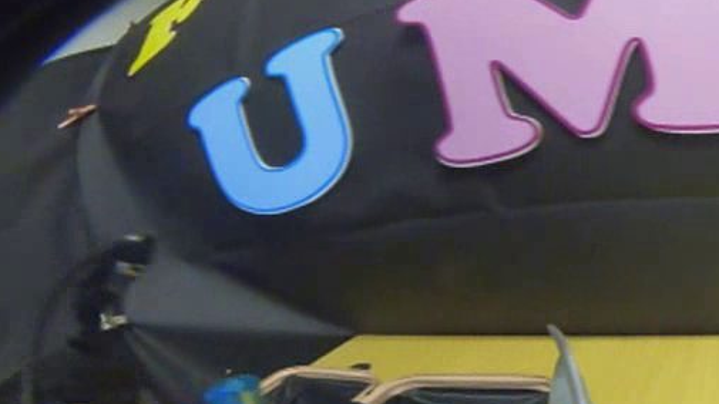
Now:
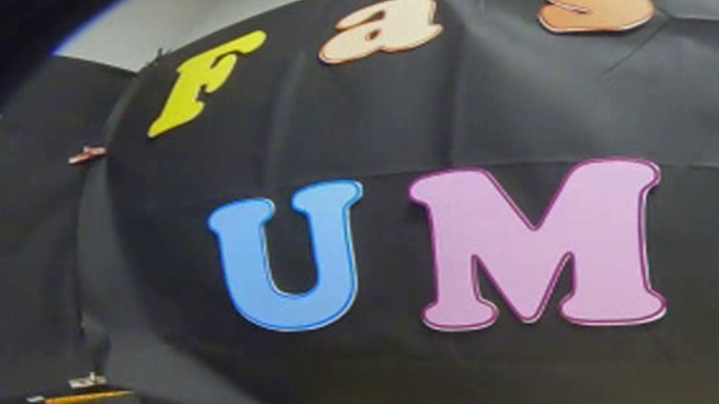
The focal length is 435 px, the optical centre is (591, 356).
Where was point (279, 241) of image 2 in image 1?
[259, 114]
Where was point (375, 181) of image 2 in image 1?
[357, 22]
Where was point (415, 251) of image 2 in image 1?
[414, 77]
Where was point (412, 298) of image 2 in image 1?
[419, 133]
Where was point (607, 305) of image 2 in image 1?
[709, 104]
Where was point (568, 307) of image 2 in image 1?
[648, 110]
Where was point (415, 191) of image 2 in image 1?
[404, 14]
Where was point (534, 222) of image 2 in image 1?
[574, 10]
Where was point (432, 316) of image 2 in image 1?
[448, 150]
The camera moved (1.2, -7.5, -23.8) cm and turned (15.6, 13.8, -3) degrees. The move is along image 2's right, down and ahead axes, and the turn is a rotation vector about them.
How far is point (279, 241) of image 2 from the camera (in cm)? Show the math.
Same point in image 1: (259, 114)
Lens distortion: too large to triangulate
Estimated depth ≈ 56.9 cm
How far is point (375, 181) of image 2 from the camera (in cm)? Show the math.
Same point in image 1: (357, 22)
Lens distortion: too large to triangulate
Estimated depth ≈ 53.9 cm
